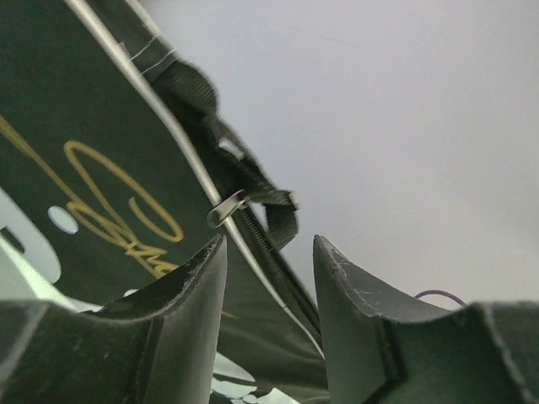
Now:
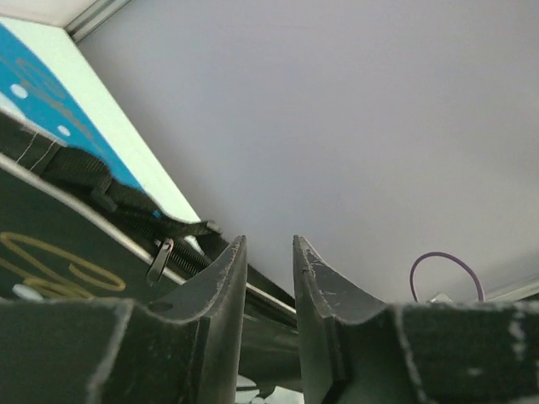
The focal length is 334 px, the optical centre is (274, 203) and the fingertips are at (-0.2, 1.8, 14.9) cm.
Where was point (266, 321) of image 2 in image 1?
[286, 317]
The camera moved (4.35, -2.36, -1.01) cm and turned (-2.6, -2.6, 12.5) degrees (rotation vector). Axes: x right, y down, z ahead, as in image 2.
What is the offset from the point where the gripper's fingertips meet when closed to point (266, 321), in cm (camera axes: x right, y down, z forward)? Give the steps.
Match in image 1: (286, 317)
Lens distortion: small
Without the rotation = (286, 317) rotated by (2.6, 2.6, -12.5) degrees = (323, 294)
Parallax in x = 323 - 266 = 57 px
Pixels from centre = 323 - 274 = 49 px
Depth = (focal length * move right - pixels from centre * move ahead) / parallax = (334 * 4.35 - 49 * (-1.01)) / 57 = (1452.9 - (-49.49)) / 57 = 1502.39 / 57 = 26.4 cm
Right of the camera = (x - centre x) * depth / focal length = (266 - 274) * 26.4 / 334 = -0.6 cm
Down from the camera = (y - centre y) * depth / focal length = (321 - 203) * 26.4 / 334 = 9.3 cm
Offset = (right, down, depth) - fingertips = (-0.6, 9.3, 26.4) - (-0.2, 1.8, 14.9) = (-0.4, 7.5, 11.5) cm
Between the fingers? no
